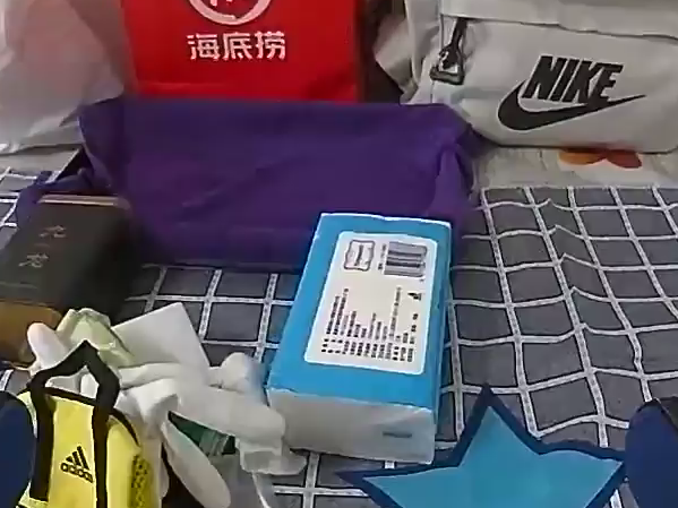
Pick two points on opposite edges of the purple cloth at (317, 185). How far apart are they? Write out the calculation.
Real size ≈ 34.8 cm
Endpoints: (55, 178), (469, 190)
Apparent size = √((469 - 55)² + (190 - 178)²) = 414 px
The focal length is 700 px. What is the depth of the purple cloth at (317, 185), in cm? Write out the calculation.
Depth = focal length × real size / apparent size = 700 × 34.8 / 414 = 58.8 cm
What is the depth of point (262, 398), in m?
0.378
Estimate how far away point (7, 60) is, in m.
0.586
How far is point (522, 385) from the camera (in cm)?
41.7
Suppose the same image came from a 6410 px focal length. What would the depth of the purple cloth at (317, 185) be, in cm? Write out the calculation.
Depth = focal length × real size / apparent size = 6410 × 34.8 / 414 = 538.8 cm
